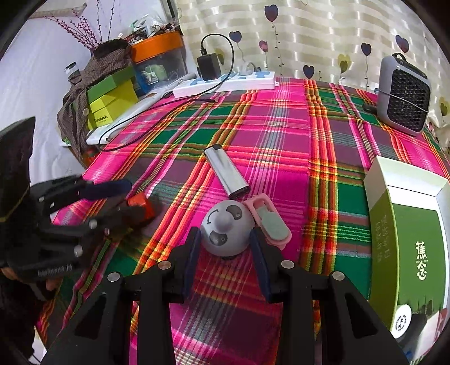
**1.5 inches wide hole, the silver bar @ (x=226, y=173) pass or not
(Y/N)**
Y.

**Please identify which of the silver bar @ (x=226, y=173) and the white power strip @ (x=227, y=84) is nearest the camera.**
The silver bar.

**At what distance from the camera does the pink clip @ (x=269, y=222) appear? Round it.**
12 centimetres.

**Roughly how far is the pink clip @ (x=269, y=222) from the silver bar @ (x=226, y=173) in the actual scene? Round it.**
7 centimetres.

